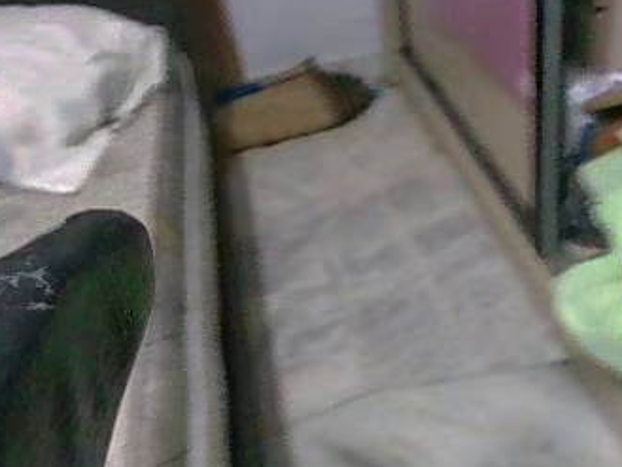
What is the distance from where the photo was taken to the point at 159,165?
0.94m

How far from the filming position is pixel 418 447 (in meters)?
0.99

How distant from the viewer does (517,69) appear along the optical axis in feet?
3.46

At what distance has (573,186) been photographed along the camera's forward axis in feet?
3.44

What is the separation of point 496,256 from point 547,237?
17.9 cm

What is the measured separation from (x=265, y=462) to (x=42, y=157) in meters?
0.47

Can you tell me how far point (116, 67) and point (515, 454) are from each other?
0.71 meters

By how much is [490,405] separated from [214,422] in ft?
1.47

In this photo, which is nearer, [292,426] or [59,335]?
[59,335]

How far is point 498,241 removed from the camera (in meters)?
1.28

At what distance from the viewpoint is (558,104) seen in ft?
3.27

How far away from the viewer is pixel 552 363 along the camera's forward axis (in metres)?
1.06

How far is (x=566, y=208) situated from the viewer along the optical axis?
1068 mm

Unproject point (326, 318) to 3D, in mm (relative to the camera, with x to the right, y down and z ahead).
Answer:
(24, 131, 1209)

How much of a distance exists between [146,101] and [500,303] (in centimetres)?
59.8

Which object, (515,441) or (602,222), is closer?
(602,222)

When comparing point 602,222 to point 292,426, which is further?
point 292,426

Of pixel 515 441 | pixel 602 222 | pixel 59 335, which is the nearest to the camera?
pixel 59 335

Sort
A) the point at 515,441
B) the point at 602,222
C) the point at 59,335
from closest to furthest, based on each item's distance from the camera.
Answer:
1. the point at 59,335
2. the point at 602,222
3. the point at 515,441

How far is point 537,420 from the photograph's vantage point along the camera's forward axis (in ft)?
3.26

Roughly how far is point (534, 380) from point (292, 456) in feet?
1.11

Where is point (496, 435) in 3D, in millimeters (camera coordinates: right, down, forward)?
(237, 257, 987)

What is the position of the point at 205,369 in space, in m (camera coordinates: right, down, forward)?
(-0.103, 0.132, 0.765)
